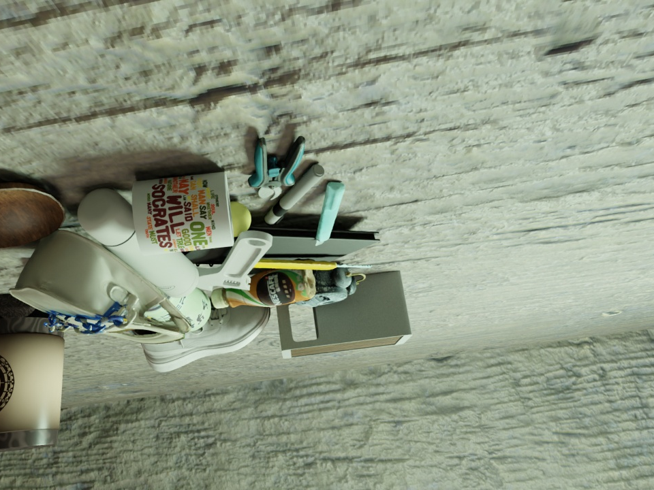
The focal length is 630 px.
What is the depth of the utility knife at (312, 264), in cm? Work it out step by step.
Edge pixels: (255, 264), (371, 265)
True size across the line of sight: about 16.1 cm
Size in pixels = sqrt((371 - 255)^2 + (265 - 264)^2) = 116 px
Depth = focal length * true size / size in pixels = 630 * 16.1 / 116 = 87.4 cm
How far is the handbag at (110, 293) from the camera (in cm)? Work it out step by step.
Edge pixels: (43, 238), (179, 339)
True size across the line of sight: about 19.8 cm
Size in pixels = sqrt((179 - 43)^2 + (339 - 238)^2) = 169 px
Depth = focal length * true size / size in pixels = 630 * 19.8 / 169 = 73.8 cm
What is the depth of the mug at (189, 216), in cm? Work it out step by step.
Edge pixels: (132, 211), (230, 211)
True size across the line of sight: about 10.0 cm
Size in pixels = 230 - 132 = 98 px
Depth = focal length * true size / size in pixels = 630 * 10.0 / 98 = 64.3 cm
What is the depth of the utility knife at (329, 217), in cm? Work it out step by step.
Edge pixels: (335, 180), (322, 243)
True size across the line of sight: about 7.6 cm
Size in pixels = sqrt((335 - 322)^2 + (243 - 180)^2) = 64 px
Depth = focal length * true size / size in pixels = 630 * 7.6 / 64 = 74.8 cm
